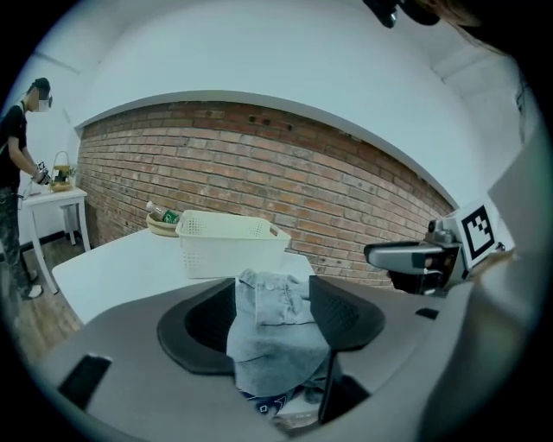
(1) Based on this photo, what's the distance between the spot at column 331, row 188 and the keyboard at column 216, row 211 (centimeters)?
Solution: not in this picture
